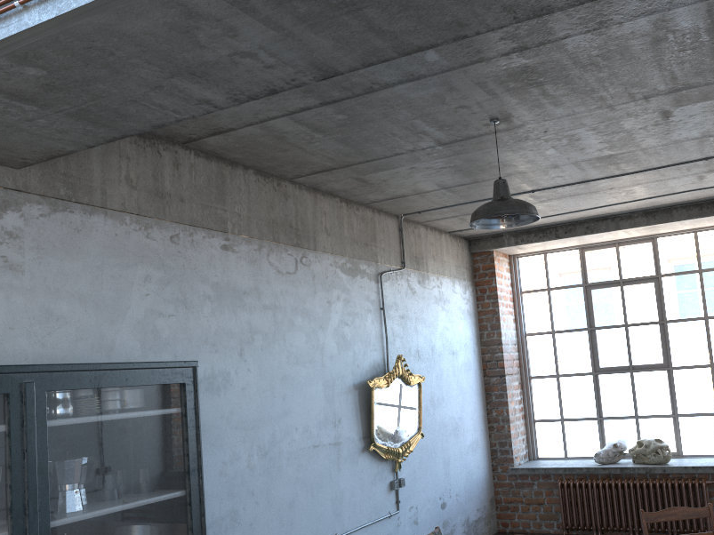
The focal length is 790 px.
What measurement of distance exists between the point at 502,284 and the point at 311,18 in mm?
8290

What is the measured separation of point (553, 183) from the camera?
7869 millimetres

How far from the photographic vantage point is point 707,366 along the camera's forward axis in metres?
9.95

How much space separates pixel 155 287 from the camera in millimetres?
5246

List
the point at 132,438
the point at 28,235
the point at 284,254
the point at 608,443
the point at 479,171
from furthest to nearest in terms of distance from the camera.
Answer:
the point at 608,443 → the point at 479,171 → the point at 284,254 → the point at 28,235 → the point at 132,438

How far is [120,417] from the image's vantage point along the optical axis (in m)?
4.07

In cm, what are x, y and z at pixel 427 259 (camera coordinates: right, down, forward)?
(83, -9, 938)

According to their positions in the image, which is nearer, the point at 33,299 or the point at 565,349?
the point at 33,299

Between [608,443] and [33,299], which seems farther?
[608,443]

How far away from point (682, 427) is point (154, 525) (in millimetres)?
7886

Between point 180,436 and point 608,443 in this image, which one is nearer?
point 180,436

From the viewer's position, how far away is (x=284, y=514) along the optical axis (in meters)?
6.17

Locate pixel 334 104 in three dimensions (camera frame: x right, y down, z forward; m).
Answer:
(-0.15, -1.06, 5.15)

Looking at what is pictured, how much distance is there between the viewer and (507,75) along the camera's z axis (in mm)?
4879

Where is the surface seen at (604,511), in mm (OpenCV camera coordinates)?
(2970, 2935, 9446)

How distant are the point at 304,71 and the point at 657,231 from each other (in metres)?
7.88

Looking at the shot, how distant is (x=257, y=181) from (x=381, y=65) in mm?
2176

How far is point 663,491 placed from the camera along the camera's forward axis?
9153 millimetres

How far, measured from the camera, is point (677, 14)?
4.22 m

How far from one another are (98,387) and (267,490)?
8.00 feet

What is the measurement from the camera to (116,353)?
486 centimetres

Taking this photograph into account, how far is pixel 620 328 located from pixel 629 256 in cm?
96

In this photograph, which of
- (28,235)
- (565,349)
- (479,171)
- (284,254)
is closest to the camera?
(28,235)
